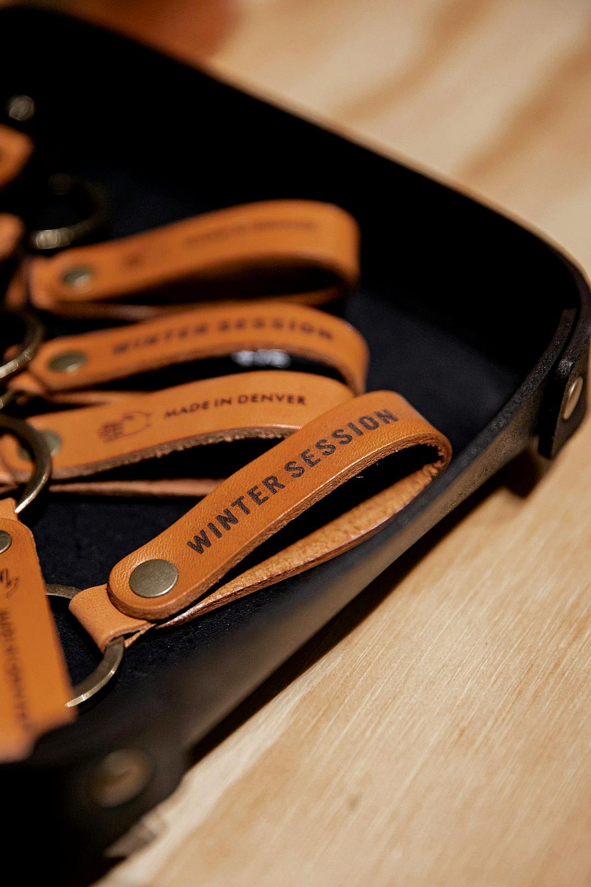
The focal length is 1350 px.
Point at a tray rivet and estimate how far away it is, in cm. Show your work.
Location: (119, 777)
Opposite edges: (92, 799), (146, 756)
Span in the image = √((146 − 92)² + (799 − 756)²) = 69 px
Real span ≈ 1.4 cm
Depth = focal length × real span ÷ span in the image = 1350 × 1.4 ÷ 69 = 27.4 cm
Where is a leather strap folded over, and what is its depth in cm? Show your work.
Location: (270, 513)
Opposite edges: (86, 628), (424, 420)
Span in the image = √((424 − 86)² + (628 − 420)²) = 397 px
Real span ≈ 9.1 cm
Depth = focal length × real span ÷ span in the image = 1350 × 9.1 ÷ 397 = 30.9 cm
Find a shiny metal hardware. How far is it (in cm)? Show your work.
Location: (104, 663)
Opposite edges: (68, 585), (101, 689)
Span in the image = √((101 − 68)² + (689 − 585)²) = 109 px
Real span ≈ 2.4 cm
Depth = focal length × real span ÷ span in the image = 1350 × 2.4 ÷ 109 = 29.7 cm
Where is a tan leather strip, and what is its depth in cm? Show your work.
Location: (265, 570)
Opposite edges: (91, 634), (440, 469)
Span in the image = √((440 − 91)² + (634 − 469)²) = 386 px
Real span ≈ 9.0 cm
Depth = focal length × real span ÷ span in the image = 1350 × 9.0 ÷ 386 = 31.5 cm
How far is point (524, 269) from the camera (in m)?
0.363
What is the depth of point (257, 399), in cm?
32.9
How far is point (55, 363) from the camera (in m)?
0.367
